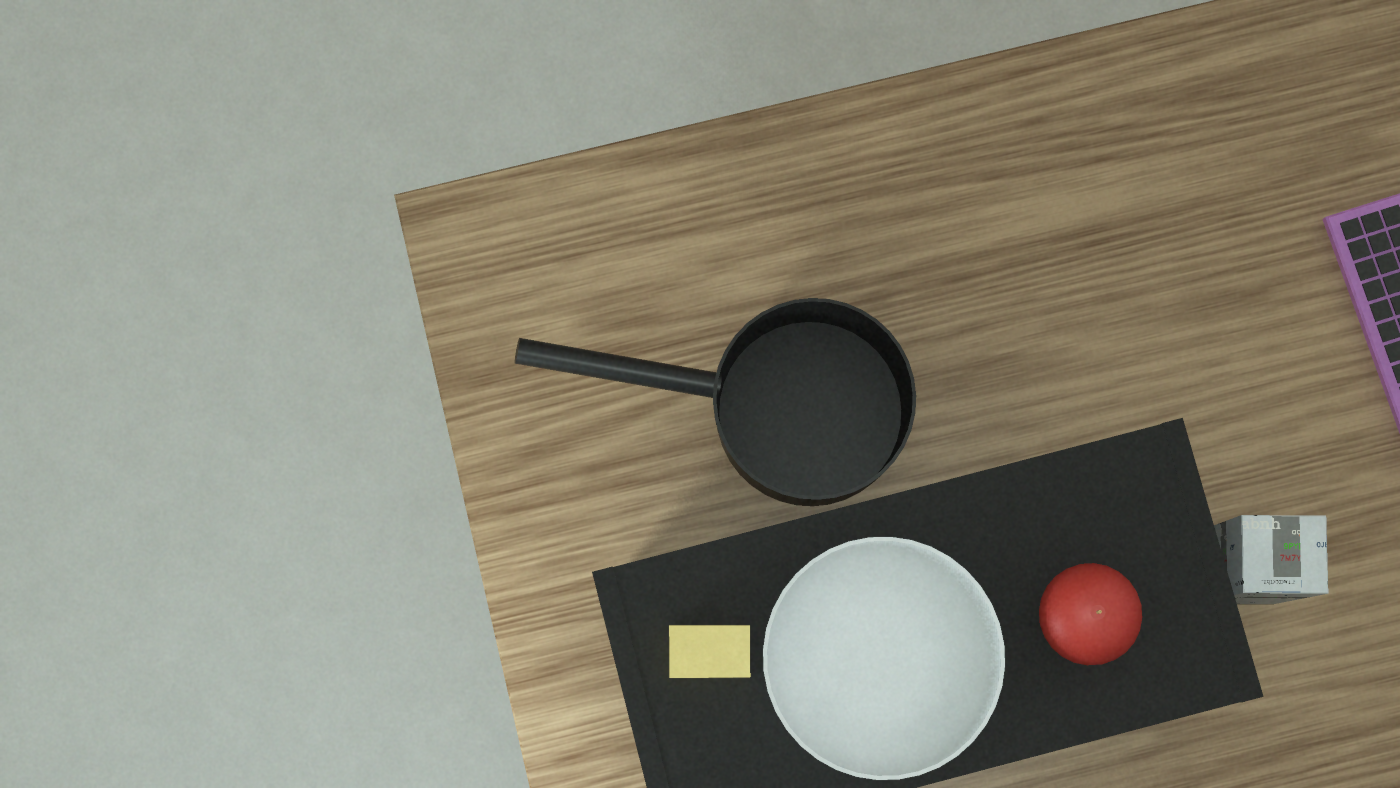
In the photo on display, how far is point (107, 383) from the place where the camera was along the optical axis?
2.73m

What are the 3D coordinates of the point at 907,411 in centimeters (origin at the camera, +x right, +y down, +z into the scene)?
(17.6, 1.5, 202.8)

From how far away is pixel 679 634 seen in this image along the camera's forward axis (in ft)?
5.90

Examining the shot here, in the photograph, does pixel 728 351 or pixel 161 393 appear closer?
pixel 728 351

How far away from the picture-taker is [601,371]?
78.00 inches

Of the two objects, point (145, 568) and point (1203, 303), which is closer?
point (1203, 303)

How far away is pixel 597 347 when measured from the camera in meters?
2.10

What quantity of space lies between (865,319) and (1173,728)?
17.38 inches

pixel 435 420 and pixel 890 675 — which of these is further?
pixel 435 420

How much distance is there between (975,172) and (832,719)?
22.14 inches

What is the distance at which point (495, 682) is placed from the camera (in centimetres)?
267.8

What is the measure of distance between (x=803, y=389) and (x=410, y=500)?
75.8 cm

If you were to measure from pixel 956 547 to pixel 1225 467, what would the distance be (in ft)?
1.21

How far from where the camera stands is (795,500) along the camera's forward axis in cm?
201.8

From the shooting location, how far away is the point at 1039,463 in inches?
72.17

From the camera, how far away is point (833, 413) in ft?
6.83

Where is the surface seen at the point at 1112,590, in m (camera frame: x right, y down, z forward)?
(0.303, 0.144, 1.754)
